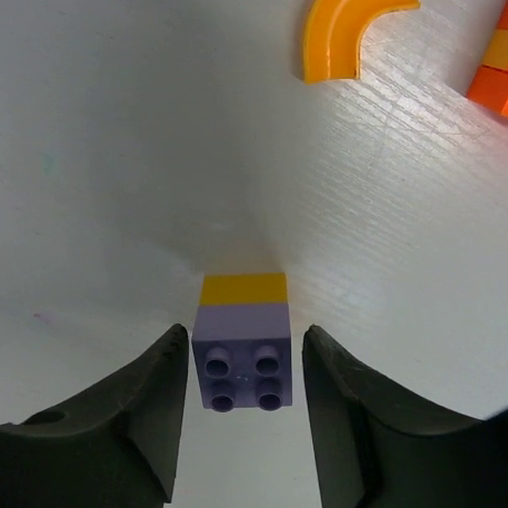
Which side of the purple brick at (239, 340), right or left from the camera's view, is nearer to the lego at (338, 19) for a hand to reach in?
right
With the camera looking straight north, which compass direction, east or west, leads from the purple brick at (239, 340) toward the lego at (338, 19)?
east
